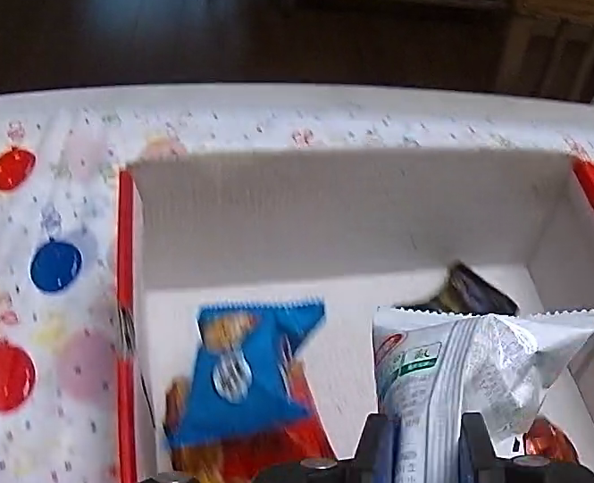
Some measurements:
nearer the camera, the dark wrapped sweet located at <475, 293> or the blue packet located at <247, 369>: The blue packet
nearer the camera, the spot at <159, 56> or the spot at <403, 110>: The spot at <403, 110>
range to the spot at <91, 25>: 80.6 inches
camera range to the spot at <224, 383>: 11.2 inches
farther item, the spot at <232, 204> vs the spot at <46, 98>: The spot at <46, 98>
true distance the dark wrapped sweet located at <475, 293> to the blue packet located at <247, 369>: 7.8 inches
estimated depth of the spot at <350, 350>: 16.7 inches
